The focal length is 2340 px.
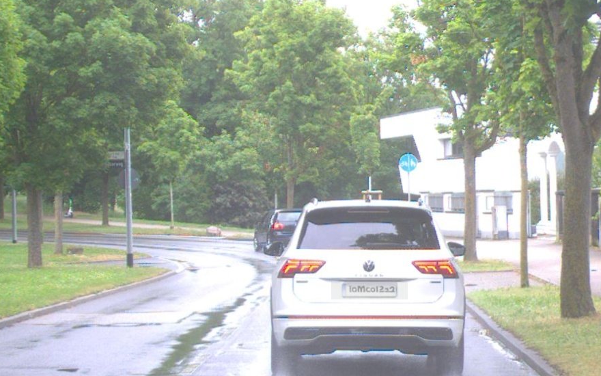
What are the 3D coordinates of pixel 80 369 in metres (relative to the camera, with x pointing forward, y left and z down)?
(22.08, 2.07, 1.69)

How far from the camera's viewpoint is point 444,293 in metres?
20.7

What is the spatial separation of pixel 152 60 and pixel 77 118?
232 cm

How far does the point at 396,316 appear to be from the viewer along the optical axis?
20644 mm

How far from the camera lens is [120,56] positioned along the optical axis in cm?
5702

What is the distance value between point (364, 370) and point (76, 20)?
37.5 m

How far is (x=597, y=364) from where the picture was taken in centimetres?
2049

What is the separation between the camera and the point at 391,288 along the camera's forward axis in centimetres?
2069

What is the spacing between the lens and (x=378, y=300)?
814 inches

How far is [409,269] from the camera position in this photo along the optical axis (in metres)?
20.7

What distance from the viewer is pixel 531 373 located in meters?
21.4

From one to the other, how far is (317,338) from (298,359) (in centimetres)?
30

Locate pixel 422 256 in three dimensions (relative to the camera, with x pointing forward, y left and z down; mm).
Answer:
(20691, -1079, 606)

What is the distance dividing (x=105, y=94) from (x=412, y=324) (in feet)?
124

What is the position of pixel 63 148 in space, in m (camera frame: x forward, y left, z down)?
(59.24, 5.96, -0.99)

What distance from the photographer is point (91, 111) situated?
57.5m
